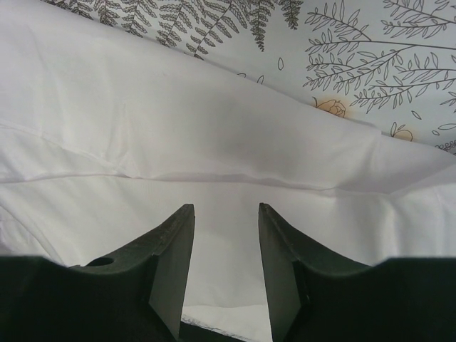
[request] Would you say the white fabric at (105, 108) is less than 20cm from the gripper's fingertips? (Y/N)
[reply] Y.
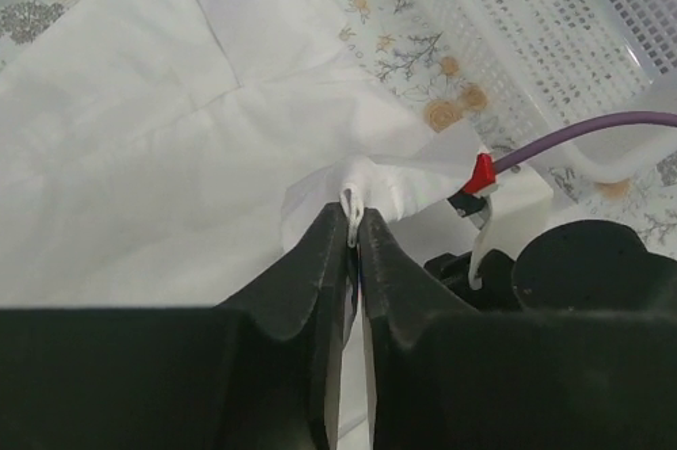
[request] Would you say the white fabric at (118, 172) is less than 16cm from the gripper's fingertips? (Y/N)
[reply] N.
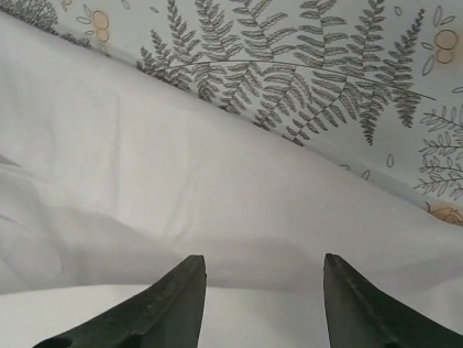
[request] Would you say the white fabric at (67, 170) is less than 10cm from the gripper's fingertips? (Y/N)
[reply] N.
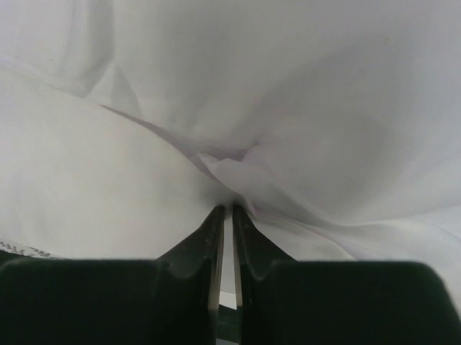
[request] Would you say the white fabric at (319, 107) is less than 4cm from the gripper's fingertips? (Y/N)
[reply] N.
